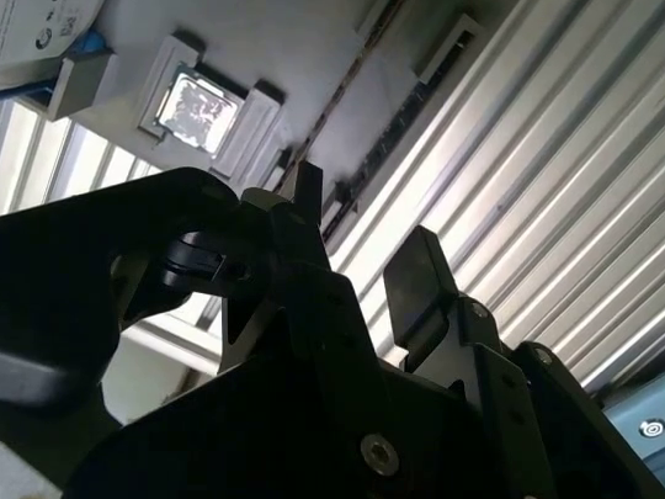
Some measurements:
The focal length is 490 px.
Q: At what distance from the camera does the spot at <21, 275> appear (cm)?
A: ~7.1 cm
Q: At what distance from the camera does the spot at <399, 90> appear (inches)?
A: ~9.9 in
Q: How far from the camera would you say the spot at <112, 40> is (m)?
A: ~0.247 m
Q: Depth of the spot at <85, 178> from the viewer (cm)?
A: ~29.3 cm
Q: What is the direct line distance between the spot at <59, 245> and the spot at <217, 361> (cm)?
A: ~29.7 cm
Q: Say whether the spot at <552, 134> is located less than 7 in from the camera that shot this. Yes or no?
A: no
